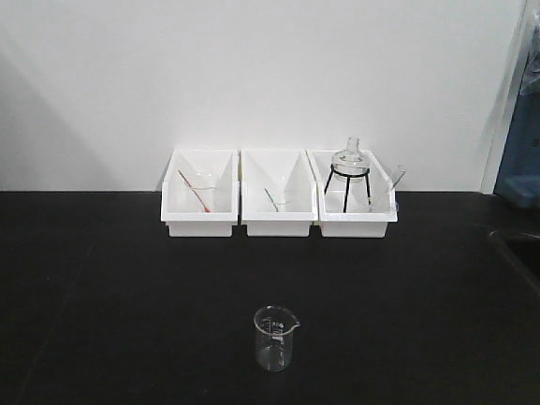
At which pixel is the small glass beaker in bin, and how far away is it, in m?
(204, 181), 1.114 m
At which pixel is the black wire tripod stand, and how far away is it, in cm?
(365, 174), 104.5 cm
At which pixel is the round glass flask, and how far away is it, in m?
(351, 166), 0.967 m
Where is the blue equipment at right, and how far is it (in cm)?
(518, 180), 109.3 cm
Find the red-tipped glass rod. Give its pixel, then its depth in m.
(205, 207), 1.063 m
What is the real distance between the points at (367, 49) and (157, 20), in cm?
46.3
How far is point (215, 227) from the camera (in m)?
0.94
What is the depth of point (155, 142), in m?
1.10
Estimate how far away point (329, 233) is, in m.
0.95
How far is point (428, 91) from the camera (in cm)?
105.8
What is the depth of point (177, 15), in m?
0.98
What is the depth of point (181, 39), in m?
1.01
